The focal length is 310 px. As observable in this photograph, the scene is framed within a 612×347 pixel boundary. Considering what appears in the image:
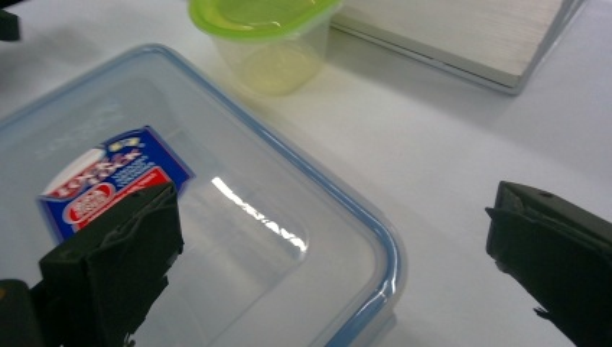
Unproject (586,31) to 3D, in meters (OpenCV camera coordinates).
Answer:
(0.223, -0.112, 0.248)

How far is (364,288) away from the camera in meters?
0.16

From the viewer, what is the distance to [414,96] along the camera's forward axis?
23.0cm

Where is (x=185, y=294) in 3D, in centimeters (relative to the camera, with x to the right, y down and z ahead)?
(-6.6, 6.6, 17.1)

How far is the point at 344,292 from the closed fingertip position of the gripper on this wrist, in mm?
74

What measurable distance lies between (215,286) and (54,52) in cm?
32.5

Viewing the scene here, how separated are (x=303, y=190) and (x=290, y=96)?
87 mm

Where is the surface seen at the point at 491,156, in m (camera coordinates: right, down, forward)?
(0.116, -0.010, 0.194)

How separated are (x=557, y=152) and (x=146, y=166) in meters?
0.27

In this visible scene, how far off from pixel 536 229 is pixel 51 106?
13.95 inches

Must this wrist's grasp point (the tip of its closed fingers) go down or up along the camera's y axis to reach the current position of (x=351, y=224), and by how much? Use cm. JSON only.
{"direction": "down", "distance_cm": 2.3}

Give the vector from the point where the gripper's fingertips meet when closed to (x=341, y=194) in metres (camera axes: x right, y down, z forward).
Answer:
(0.013, 0.006, 0.080)

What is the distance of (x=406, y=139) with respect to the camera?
0.21 metres

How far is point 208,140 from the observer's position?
23.1 cm

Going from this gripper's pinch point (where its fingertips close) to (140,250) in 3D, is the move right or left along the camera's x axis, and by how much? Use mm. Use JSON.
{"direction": "left", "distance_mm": 45}

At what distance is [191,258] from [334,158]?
107mm

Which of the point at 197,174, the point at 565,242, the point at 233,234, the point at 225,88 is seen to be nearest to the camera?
the point at 565,242

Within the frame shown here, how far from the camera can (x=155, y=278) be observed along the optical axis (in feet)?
0.24

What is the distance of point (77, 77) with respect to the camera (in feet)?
0.97

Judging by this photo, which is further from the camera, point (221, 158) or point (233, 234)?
point (221, 158)

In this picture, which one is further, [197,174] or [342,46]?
[342,46]

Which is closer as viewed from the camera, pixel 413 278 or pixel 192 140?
pixel 413 278

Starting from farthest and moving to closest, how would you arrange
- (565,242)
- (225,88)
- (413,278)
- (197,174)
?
(225,88) > (197,174) > (413,278) > (565,242)

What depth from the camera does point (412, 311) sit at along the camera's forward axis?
152 mm

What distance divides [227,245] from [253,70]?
5.23 inches

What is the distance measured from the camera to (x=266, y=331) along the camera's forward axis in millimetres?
155

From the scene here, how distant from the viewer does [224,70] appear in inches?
10.85
